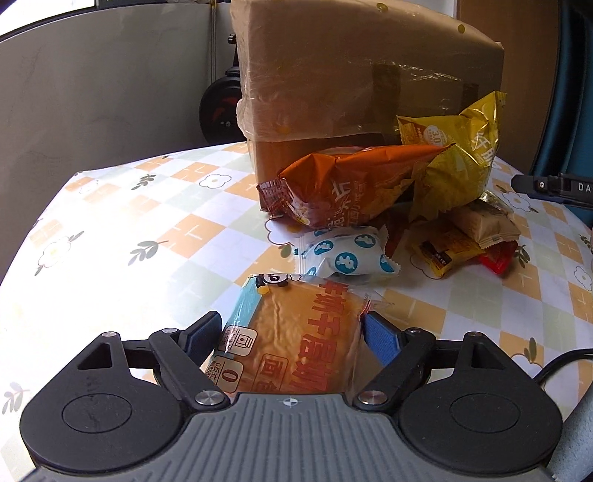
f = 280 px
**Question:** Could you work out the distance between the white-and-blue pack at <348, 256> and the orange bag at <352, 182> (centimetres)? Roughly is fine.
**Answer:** Somewhere around 5 centimetres.

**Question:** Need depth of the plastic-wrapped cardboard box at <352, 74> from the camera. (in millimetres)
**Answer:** It's about 199 millimetres away.

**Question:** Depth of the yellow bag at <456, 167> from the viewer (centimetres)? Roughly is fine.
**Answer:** It's about 19 centimetres away.

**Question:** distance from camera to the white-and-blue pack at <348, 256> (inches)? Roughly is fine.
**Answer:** About 8 inches.

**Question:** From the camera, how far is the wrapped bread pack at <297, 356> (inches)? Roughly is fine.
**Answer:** Depth: 5 inches.

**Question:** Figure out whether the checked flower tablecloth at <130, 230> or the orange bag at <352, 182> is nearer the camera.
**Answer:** The orange bag is in front.

